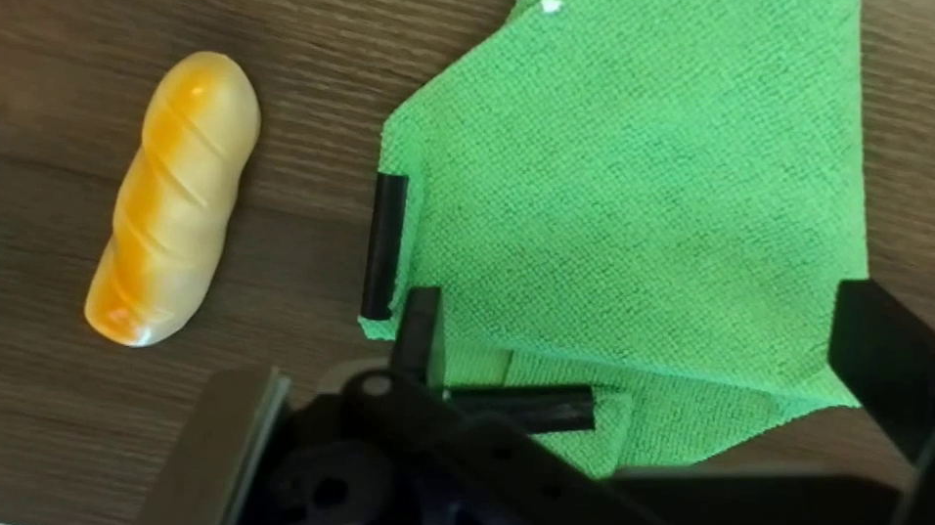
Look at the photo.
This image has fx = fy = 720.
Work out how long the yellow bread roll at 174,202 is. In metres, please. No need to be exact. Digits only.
0.10

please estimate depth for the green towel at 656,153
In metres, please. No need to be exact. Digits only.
0.22

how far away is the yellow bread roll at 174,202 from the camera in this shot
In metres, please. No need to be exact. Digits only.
0.22

